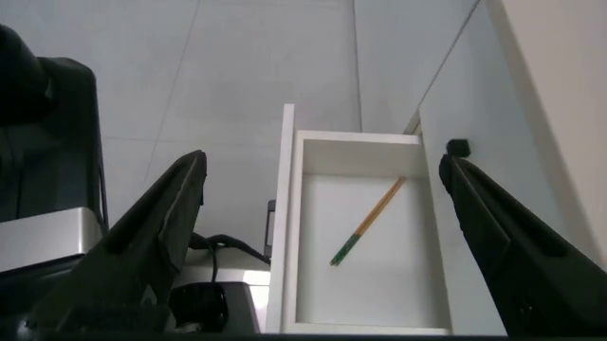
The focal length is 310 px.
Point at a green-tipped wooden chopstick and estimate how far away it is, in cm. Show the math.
Position in the image: (368, 221)
Edges: (331, 266), (404, 177)
Size in pixels = √((404 − 331)² + (266 − 177)²) = 115 px
Actual size ≈ 23.5 cm
Depth = focal length × actual size / size in pixels = 310 × 23.5 / 115 = 63.3 cm
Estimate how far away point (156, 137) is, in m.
1.179
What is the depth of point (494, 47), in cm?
31.3
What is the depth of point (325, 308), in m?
0.552
